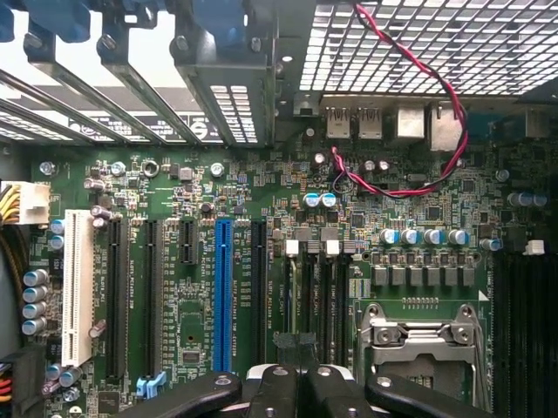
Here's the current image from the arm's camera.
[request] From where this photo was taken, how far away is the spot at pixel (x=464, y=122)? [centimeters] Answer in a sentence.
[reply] The camera sees the spot at pixel (x=464, y=122) at a depth of 10 centimeters.
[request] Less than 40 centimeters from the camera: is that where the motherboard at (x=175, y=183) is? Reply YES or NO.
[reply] YES
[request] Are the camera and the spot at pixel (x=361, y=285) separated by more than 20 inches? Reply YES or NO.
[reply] NO
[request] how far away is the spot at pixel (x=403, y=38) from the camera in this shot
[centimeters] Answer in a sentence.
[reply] The spot at pixel (x=403, y=38) lies at roughly 12 centimeters from the camera.
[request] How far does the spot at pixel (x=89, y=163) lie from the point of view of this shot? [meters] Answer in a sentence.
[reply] Seen from the camera, the spot at pixel (x=89, y=163) lies at a depth of 0.20 meters.
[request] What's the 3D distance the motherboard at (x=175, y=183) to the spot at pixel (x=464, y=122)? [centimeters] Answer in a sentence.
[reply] Going straight from the motherboard at (x=175, y=183) to the spot at pixel (x=464, y=122) covers 15 centimeters.
